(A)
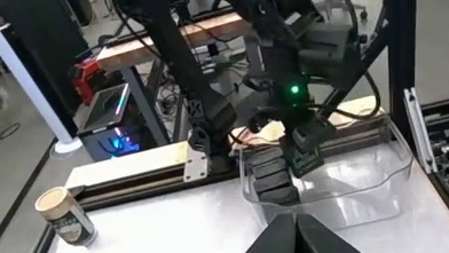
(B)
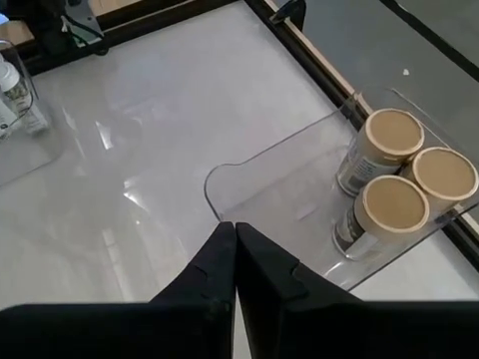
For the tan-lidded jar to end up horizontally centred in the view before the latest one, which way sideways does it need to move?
Right
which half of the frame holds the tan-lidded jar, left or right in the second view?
Right
